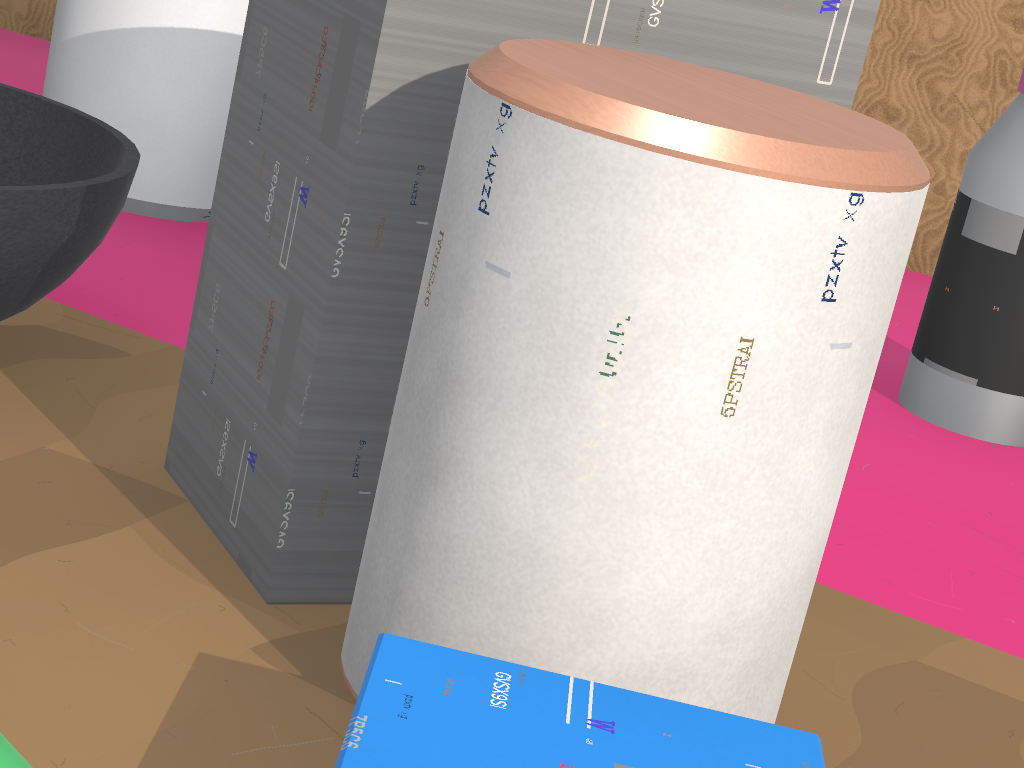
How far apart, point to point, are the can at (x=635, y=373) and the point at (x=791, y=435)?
27 mm
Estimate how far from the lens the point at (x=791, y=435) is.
301 mm
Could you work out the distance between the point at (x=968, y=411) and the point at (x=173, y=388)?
237 mm
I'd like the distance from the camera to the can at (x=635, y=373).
291 mm
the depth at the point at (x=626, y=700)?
291 mm
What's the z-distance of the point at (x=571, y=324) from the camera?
292 mm
